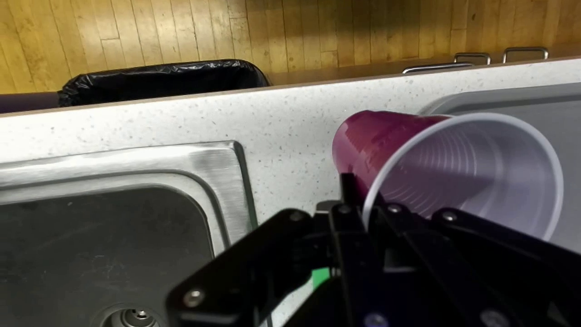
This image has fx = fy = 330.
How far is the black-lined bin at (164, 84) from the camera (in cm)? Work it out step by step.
Real span ≈ 37.4 cm
Edges: (58, 91), (260, 70)
Span in pixels = √((260 − 58)² + (91 − 70)²) = 203 px
Distance from the camera = focal length × real span ÷ span in pixels = 330 × 37.4 ÷ 203 = 60.8 cm
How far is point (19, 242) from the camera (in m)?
0.45
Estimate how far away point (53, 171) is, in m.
0.30
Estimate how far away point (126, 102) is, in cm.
30.4
